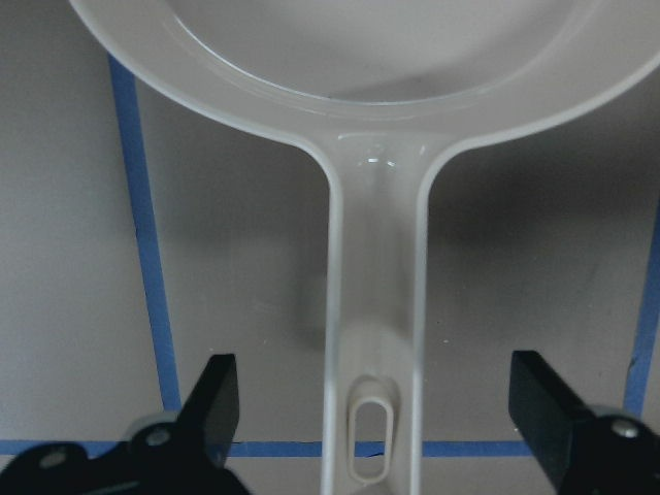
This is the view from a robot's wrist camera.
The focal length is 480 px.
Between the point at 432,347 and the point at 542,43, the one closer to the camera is the point at 542,43.
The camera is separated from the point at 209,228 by 0.219m.
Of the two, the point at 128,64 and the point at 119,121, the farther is the point at 119,121.
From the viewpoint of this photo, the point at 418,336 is 0.192m away.
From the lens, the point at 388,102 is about 0.201m away.
